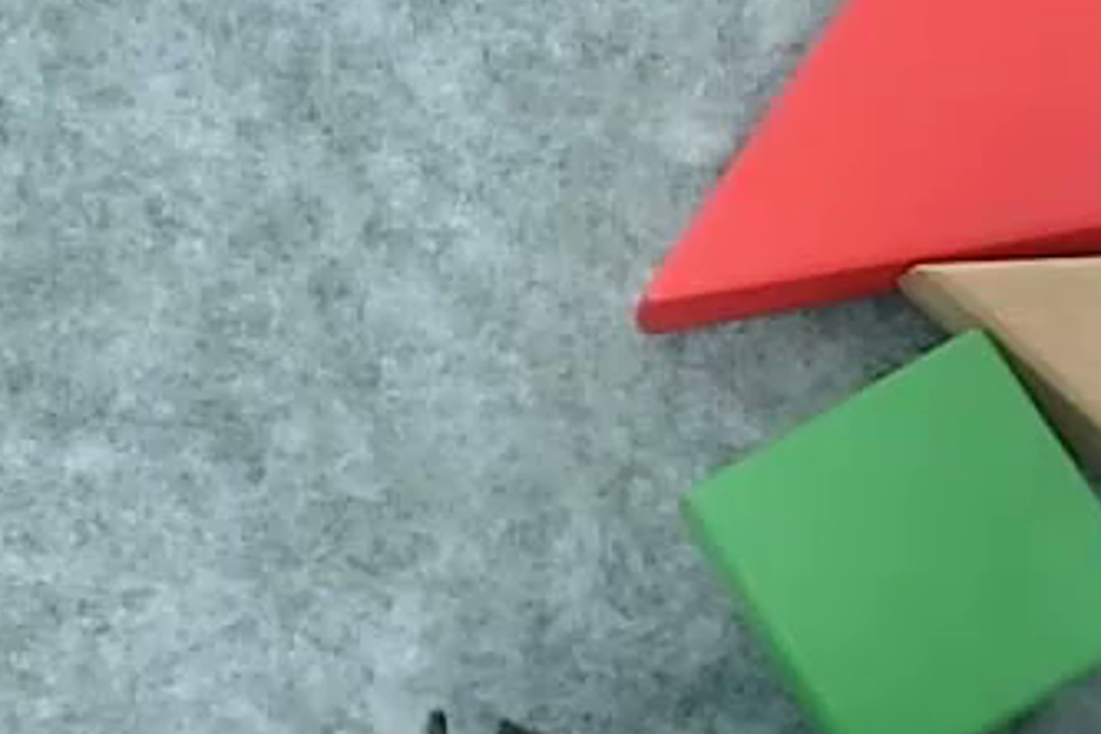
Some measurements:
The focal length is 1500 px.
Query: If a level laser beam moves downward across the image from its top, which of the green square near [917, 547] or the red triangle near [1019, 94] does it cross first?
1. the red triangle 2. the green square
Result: 1
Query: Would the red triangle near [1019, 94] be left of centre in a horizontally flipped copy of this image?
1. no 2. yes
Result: 2
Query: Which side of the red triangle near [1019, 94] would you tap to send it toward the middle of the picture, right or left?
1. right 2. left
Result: 1
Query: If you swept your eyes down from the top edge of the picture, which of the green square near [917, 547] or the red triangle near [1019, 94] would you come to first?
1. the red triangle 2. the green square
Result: 1
